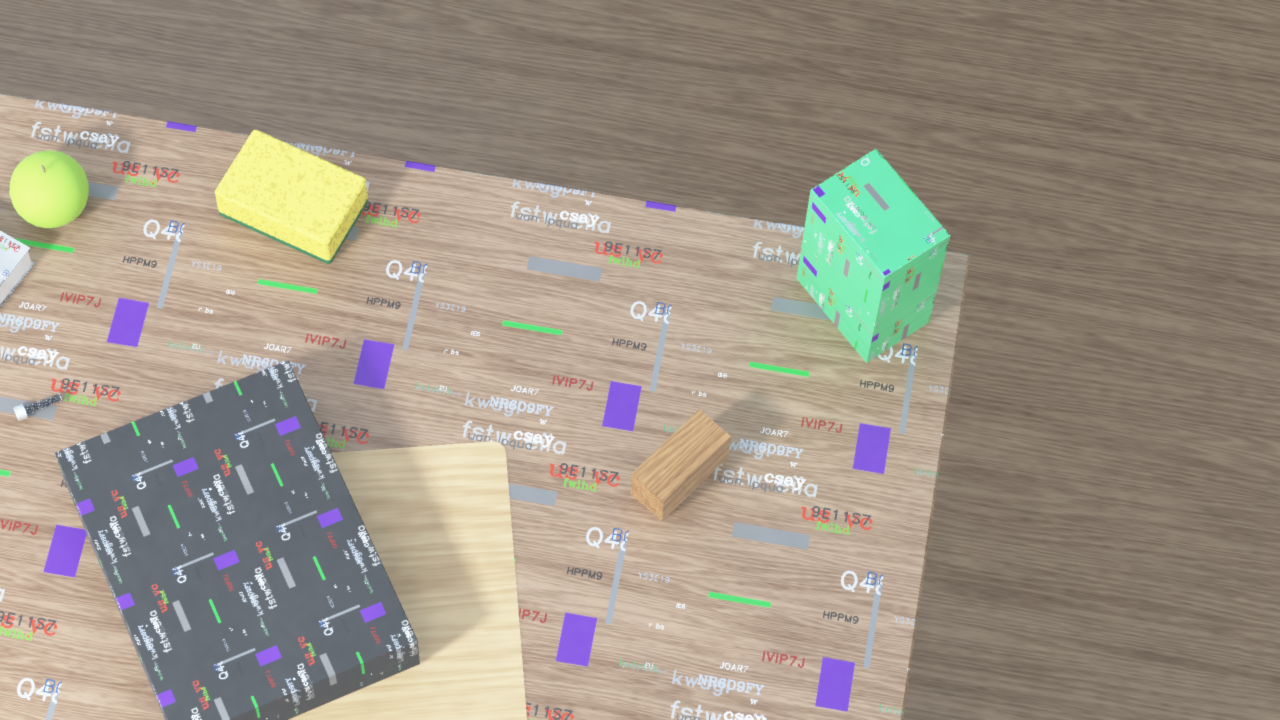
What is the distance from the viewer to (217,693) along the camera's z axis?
95.63 inches

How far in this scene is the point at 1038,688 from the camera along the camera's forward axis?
3.345m

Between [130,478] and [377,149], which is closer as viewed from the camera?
[130,478]

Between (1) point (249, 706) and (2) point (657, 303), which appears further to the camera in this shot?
(2) point (657, 303)

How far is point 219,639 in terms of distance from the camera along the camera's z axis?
2448mm

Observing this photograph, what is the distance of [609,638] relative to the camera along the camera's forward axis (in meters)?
2.516

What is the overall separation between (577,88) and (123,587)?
1.319m

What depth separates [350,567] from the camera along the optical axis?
2477mm

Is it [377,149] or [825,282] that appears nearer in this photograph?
[825,282]

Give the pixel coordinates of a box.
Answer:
(871, 255)

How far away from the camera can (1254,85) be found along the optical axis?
3.673 m

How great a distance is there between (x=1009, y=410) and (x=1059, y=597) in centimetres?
22.2

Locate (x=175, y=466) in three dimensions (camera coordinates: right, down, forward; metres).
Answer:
(-0.365, 0.084, 2.510)

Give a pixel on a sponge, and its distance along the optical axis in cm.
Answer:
(292,196), 263.5 cm

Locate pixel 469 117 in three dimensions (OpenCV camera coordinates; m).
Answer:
(-0.194, -0.275, 3.625)

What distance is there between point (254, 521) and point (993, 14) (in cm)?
150.2

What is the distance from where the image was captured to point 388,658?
2.459 metres

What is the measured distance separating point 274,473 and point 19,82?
126.1cm

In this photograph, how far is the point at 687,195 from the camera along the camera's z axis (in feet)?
11.776
